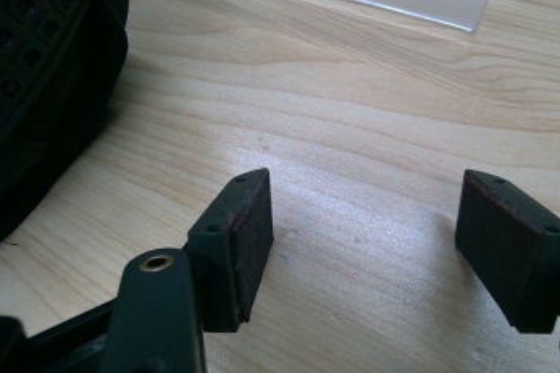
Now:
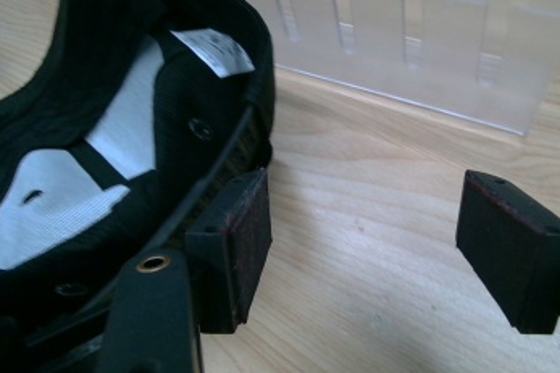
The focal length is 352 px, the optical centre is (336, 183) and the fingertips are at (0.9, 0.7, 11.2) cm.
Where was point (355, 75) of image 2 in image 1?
out of view
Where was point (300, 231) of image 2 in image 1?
[183, 153]
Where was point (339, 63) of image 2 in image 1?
out of view
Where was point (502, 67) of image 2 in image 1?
out of view
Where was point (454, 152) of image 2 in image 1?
[388, 52]
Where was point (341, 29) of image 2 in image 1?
out of view
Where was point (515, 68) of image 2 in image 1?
out of view
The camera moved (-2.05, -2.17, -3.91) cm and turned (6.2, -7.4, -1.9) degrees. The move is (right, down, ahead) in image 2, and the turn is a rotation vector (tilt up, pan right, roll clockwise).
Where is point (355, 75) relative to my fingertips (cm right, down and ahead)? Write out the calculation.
In image 1: out of view, so can't triangulate
Depth by eye: about 21.6 cm
Right of the camera = (x - centre x) * depth / focal length = (355 - 336) * 21.6 / 352 = 1.2 cm
Down from the camera = (y - centre y) * depth / focal length = (75 - 183) * 21.6 / 352 = -6.6 cm
Offset = (right, down, depth) - fingertips = (1.2, -6.6, 21.6) - (0.9, 0.7, 11.2) = (0.3, -7.3, 10.4) cm
Between the fingers? no
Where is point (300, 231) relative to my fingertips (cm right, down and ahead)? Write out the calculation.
In image 1: (183, 153)
Lens distortion: small
With the camera's turn undone = (183, 153) rotated by (-6.2, 7.4, 1.9) degrees = (235, 188)
Shift in x = 235 - 300 = -65 px
Pixels from centre = 235 - 336 = -101 px
Depth = (focal length * move right - pixels from centre * move ahead) / shift = (352 * (-2.05) - (-101) * (-3.91)) / (-65) = (-721.6 - 394.91) / (-65) = -1116.51 / (-65) = 17.2 cm
Right of the camera = (x - centre x) * depth / focal length = (300 - 336) * 17.2 / 352 = -1.8 cm
Down from the camera = (y - centre y) * depth / focal length = (231 - 183) * 17.2 / 352 = 2.3 cm
Offset = (right, down, depth) - fingertips = (-1.8, 2.3, 17.2) - (0.9, 0.7, 11.2) = (-2.7, 1.6, 6.0) cm
Between the fingers? no
